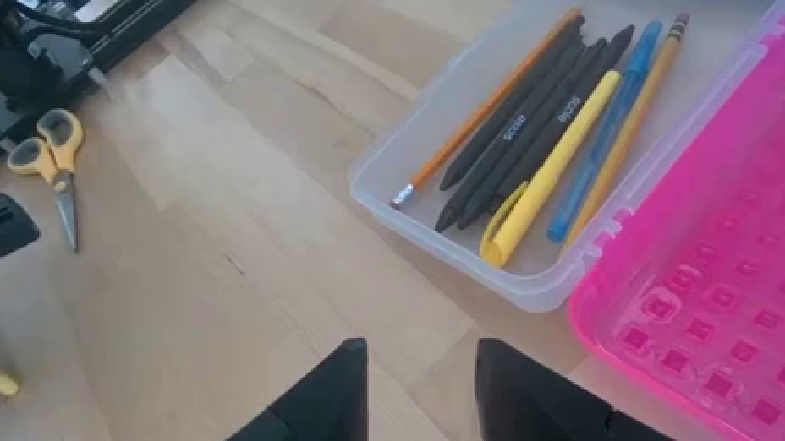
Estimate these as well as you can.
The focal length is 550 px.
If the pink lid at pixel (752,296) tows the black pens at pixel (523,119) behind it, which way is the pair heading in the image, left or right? right
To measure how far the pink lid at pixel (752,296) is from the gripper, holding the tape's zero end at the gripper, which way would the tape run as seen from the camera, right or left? right
